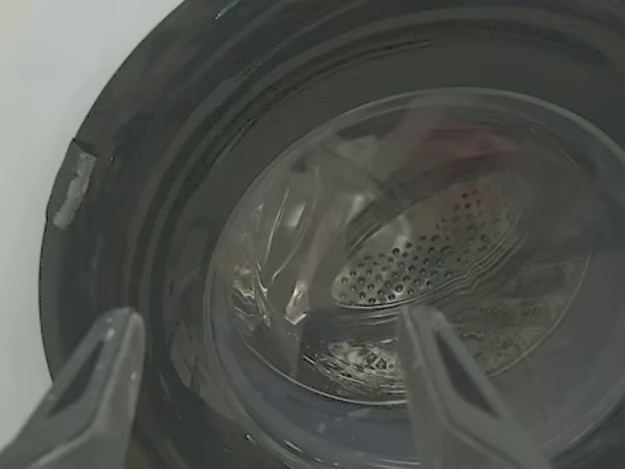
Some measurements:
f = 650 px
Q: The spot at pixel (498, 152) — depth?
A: 0.415 m
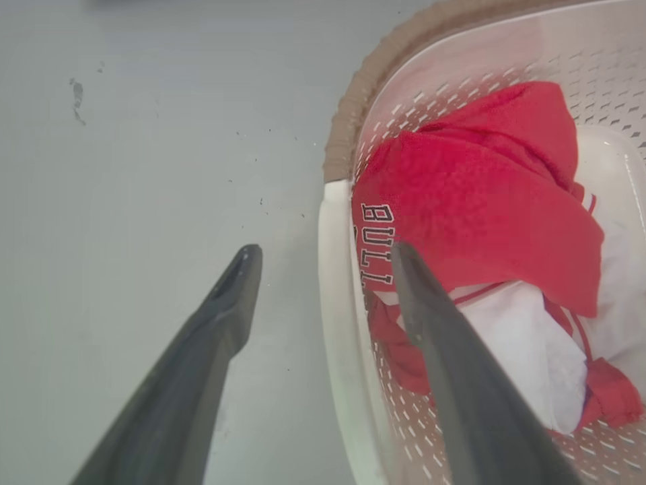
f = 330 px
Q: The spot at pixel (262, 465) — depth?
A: 0.273 m
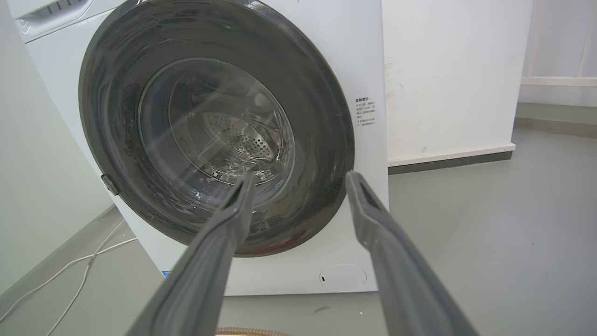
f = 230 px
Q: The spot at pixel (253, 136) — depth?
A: 0.457 m
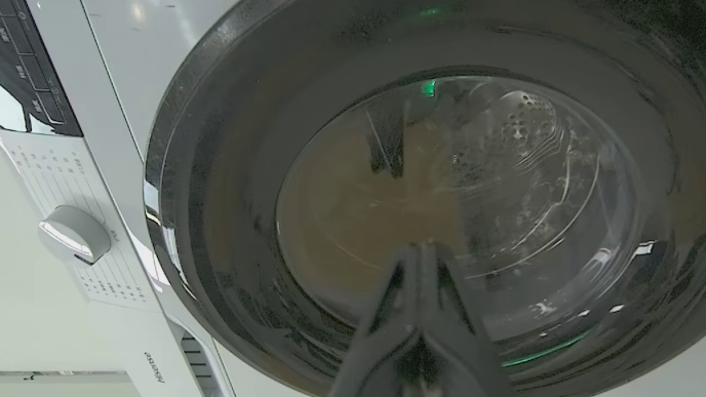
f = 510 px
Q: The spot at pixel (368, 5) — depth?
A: 0.285 m
